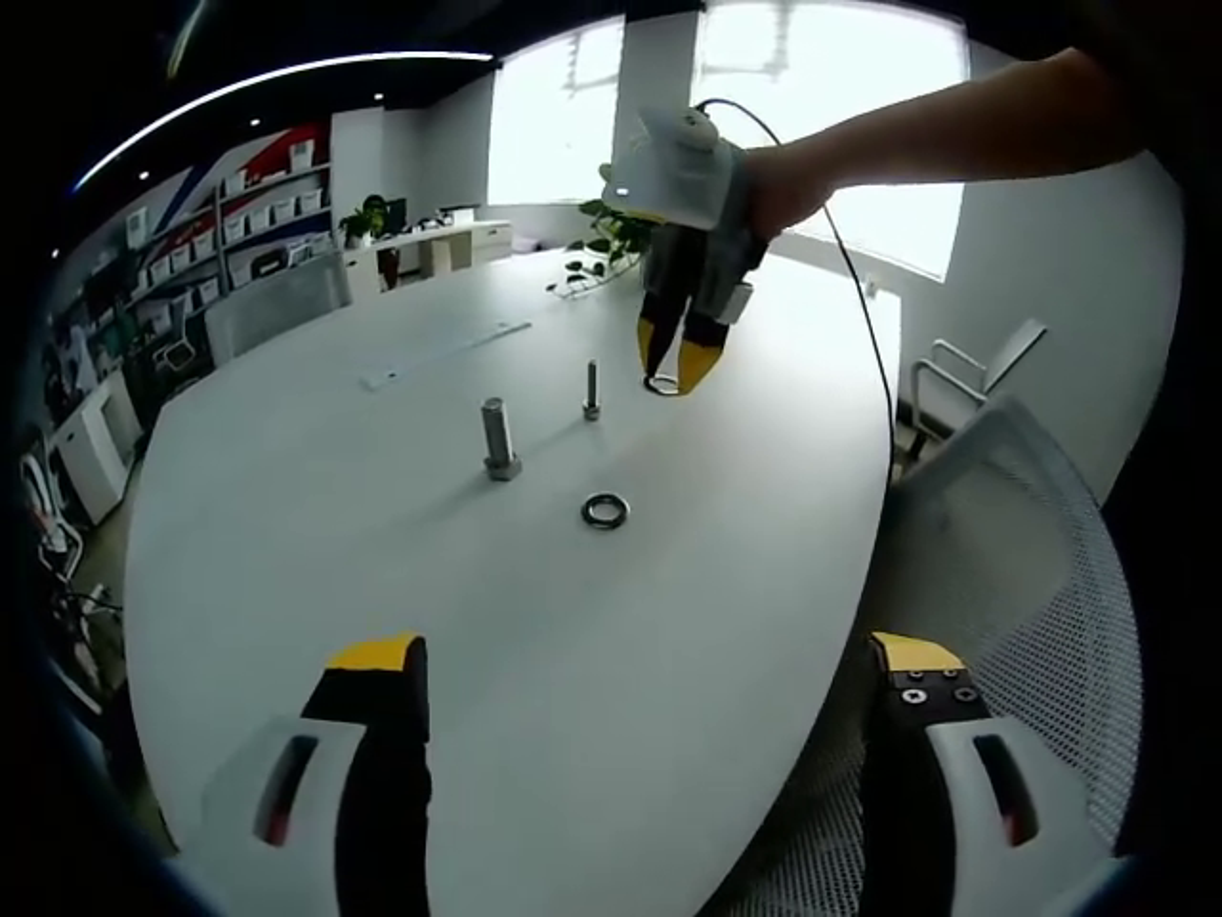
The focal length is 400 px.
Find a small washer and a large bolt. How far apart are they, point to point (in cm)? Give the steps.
Small washer: pixel (596, 501), depth ≈ 31.5 cm
Large bolt: pixel (503, 463), depth ≈ 32.5 cm
Offset in the image plane ≈ 8.6 cm
Depth offset = 32.5 − 31.5 = 1.0 cm
Straight-line distance = √(offset in the image plane² + depth offset²) = √(8.6² + 1.0²) = 8.7 cm
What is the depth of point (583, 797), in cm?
14.8
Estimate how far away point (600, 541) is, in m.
0.286
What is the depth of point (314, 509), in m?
0.277
